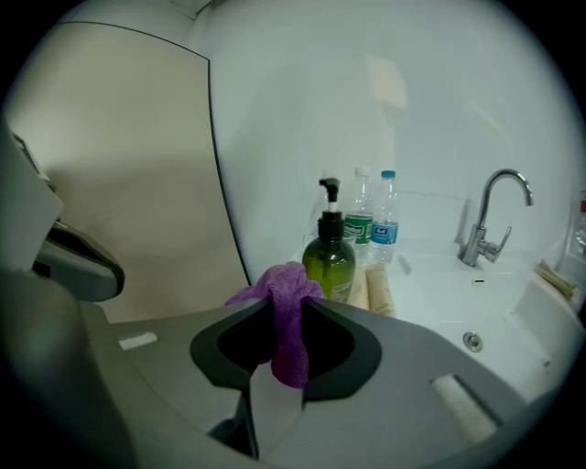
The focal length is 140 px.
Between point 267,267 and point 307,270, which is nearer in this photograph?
point 307,270

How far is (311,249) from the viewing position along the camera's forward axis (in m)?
0.147

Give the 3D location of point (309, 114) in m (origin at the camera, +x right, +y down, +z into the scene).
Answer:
(0.047, -0.359, 0.344)

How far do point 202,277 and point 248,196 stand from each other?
13.52 inches

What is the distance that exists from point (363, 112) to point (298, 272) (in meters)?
0.449

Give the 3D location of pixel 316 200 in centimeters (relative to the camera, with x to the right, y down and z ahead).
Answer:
(7.0, -9.8, 41.2)

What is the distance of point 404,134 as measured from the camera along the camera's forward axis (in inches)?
10.42

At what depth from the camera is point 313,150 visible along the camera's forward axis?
0.374 metres

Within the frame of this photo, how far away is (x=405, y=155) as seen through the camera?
282 mm

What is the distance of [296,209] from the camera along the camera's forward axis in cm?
44.5

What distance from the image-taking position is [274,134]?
40.2 cm

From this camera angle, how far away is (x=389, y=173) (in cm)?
25.3

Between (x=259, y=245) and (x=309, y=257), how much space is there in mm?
427

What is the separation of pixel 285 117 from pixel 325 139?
15.9 cm

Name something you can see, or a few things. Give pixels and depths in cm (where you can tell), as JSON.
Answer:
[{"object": "chrome tap", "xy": [474, 245]}, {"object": "beige tube", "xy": [380, 289], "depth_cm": 19.8}, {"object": "soap dispenser", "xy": [330, 261], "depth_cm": 13.2}, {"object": "purple cloth", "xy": [289, 315], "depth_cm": 9.6}, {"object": "sink basin", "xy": [514, 315]}]

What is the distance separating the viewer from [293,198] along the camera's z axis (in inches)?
17.25

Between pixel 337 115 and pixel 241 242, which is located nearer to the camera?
pixel 337 115

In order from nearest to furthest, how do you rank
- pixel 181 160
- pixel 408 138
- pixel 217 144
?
pixel 408 138 → pixel 181 160 → pixel 217 144
